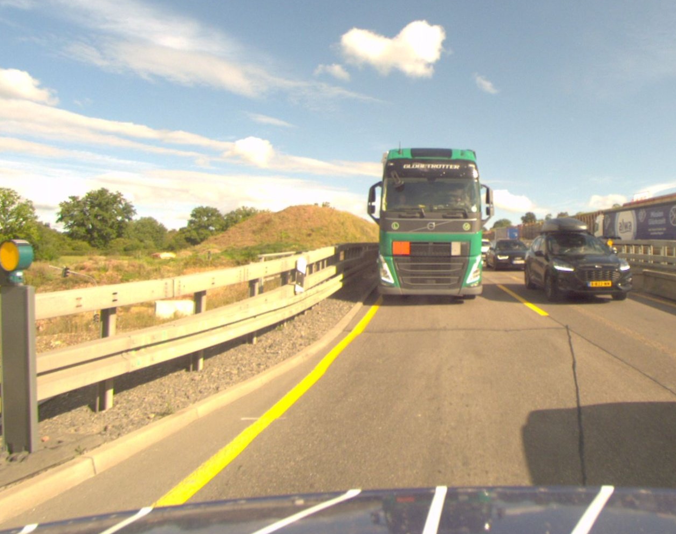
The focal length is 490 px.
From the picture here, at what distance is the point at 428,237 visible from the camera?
421 inches

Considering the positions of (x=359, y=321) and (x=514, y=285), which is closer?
(x=359, y=321)

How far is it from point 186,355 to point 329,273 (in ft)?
20.4

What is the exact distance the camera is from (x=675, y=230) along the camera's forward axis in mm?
29453

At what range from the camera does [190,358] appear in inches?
214

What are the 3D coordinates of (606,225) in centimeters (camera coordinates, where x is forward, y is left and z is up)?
(4173, -2534, 381)

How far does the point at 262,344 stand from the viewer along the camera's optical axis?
26.0 ft

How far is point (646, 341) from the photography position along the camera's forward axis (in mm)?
6930

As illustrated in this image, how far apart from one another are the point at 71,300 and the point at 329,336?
68.8 metres

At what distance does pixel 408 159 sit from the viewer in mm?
11338

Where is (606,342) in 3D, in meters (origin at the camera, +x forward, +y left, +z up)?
(7.11, -4.26, -1.21)

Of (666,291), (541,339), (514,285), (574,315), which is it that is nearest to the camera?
(541,339)

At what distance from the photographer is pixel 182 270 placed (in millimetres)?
76989

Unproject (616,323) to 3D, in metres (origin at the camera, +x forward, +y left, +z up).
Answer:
(8.53, -5.33, -1.12)

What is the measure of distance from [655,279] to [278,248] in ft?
238

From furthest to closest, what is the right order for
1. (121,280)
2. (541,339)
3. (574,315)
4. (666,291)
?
(121,280)
(666,291)
(574,315)
(541,339)

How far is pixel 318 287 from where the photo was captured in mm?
10207

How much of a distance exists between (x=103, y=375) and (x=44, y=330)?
537 millimetres

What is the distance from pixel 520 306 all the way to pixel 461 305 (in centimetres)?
147

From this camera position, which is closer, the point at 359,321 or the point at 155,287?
the point at 359,321

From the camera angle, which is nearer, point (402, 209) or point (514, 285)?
point (402, 209)

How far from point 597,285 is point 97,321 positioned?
9504 mm

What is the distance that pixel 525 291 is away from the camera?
13.7m
